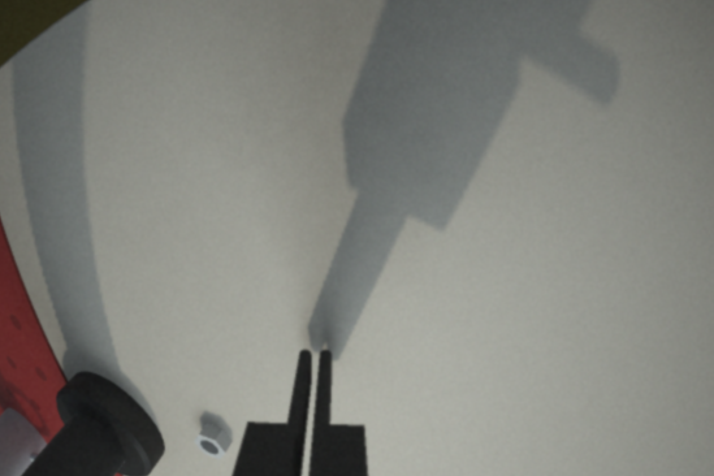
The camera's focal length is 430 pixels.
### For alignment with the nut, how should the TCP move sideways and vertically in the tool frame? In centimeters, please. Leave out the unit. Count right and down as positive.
(-6.2, +6.7)

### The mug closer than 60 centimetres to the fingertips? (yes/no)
Yes.

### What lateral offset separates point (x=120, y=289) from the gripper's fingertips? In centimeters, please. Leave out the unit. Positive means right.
-10.6

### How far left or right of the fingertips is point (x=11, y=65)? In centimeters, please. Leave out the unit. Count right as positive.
-16.0

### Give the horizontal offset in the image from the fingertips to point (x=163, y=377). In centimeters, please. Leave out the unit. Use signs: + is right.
-9.3

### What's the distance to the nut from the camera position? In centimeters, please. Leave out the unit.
23.5

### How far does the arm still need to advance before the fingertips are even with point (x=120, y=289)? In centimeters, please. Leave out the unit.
3.3

